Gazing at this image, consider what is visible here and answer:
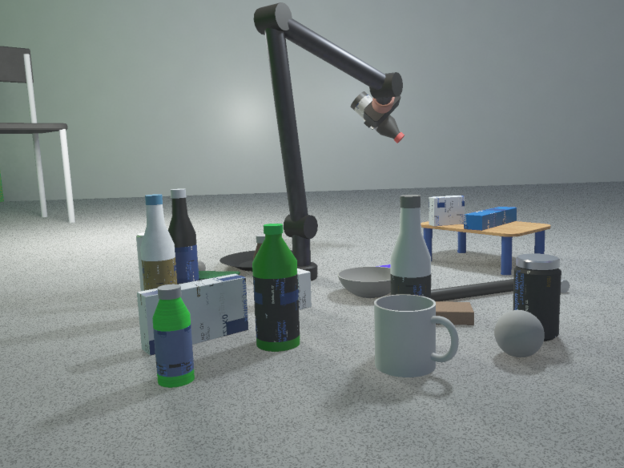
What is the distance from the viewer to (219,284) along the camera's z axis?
880 mm

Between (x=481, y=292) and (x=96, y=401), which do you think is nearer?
(x=96, y=401)

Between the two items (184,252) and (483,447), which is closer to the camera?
(483,447)

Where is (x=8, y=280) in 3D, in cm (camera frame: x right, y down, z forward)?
(-77.5, 11.8, 136.9)

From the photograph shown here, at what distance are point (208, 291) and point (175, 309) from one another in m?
0.17

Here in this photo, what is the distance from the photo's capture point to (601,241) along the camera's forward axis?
1618 millimetres

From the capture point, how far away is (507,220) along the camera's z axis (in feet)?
4.49

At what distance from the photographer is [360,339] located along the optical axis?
2.826ft

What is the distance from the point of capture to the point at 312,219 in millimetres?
1245

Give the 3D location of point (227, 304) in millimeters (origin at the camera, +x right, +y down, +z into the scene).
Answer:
(-141, 116, 893)

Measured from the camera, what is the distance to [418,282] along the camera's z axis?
780 mm

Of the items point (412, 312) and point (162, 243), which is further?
point (162, 243)

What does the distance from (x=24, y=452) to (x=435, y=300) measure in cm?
72.6

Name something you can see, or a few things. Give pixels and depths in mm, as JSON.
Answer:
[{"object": "bottle", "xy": [157, 248], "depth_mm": 958}, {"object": "box", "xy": [489, 218], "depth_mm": 1296}, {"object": "jar", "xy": [539, 290], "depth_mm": 809}]

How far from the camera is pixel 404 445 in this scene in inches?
21.75

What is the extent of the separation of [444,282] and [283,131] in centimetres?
48.7

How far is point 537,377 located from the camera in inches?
27.65

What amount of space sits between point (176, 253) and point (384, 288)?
0.43 m
